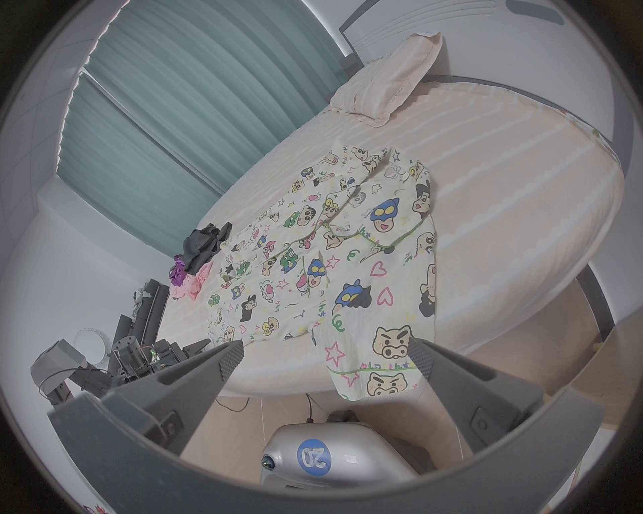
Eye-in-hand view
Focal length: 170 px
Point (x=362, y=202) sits 0.315 metres from the camera.
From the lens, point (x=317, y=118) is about 0.919 metres away.
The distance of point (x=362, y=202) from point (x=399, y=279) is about 0.177 metres.
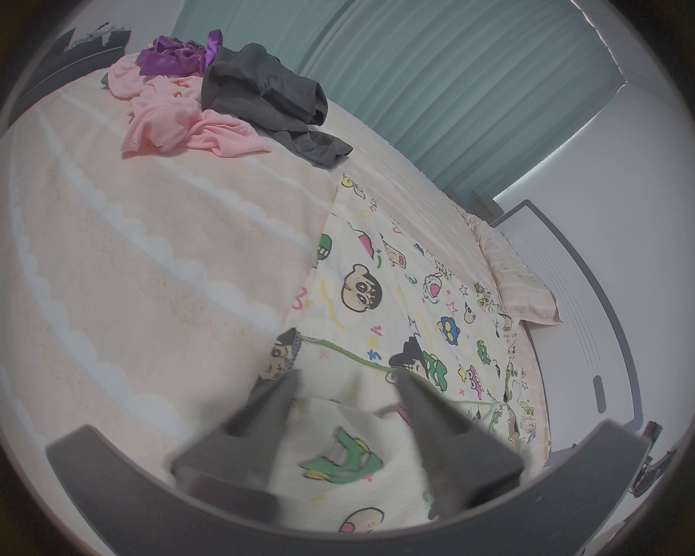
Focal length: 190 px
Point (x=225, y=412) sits 0.075 metres from the camera.
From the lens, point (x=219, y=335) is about 0.094 metres away.
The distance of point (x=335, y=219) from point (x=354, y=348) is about 0.132 metres.
